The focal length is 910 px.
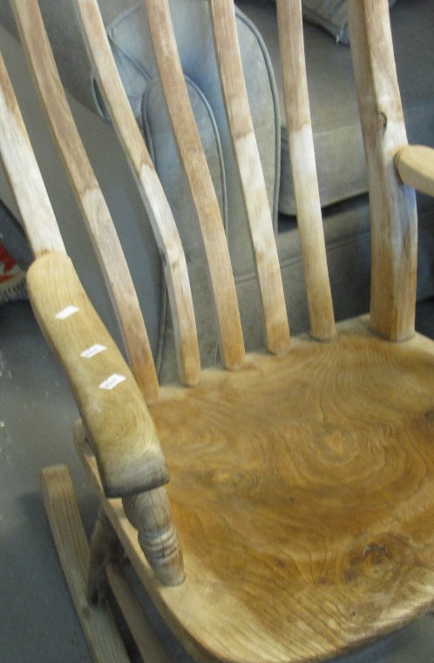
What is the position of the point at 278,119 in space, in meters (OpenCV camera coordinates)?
(0.08, -0.26, 1.14)

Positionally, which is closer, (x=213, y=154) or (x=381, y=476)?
(x=381, y=476)

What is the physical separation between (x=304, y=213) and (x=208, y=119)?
0.18m

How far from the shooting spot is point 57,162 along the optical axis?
1345 millimetres

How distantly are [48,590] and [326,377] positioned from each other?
20.0 inches

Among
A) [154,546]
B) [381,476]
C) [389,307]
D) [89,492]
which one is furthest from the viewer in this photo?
[89,492]

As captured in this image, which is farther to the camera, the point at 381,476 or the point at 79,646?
the point at 79,646

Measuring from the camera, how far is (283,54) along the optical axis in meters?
0.92

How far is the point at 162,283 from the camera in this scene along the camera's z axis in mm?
1193

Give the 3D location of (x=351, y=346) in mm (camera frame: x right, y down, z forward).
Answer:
(148, 16, 1000)

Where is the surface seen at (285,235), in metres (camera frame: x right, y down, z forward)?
(0.10, -0.14, 1.30)

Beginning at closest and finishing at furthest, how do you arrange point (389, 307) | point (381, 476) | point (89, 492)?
point (381, 476)
point (389, 307)
point (89, 492)

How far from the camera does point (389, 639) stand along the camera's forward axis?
111 centimetres

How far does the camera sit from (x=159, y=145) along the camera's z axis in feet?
3.39

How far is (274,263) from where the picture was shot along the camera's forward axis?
3.16 ft

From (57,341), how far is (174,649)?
578 millimetres

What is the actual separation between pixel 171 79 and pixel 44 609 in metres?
0.69

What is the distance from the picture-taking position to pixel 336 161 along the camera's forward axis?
49.3 inches

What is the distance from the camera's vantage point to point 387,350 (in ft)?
3.23

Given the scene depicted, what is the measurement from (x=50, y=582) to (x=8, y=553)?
0.08 meters

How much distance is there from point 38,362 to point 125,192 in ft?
1.58

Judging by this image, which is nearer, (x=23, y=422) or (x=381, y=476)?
(x=381, y=476)

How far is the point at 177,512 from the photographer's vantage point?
79 centimetres
